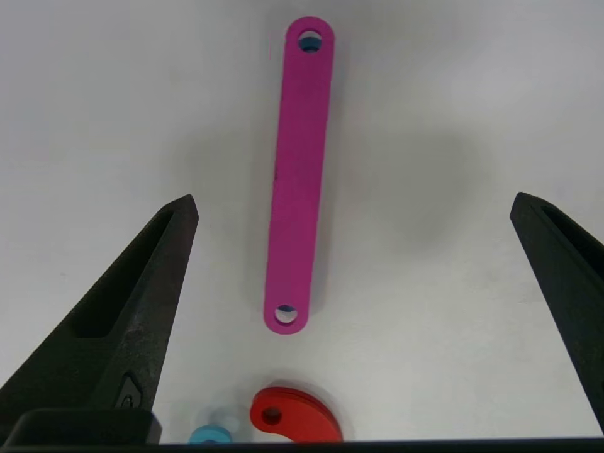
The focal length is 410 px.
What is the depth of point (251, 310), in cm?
18.7
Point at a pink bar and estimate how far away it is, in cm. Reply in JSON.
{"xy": [307, 67], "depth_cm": 15.8}
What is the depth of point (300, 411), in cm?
18.4
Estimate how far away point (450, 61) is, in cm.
17.4
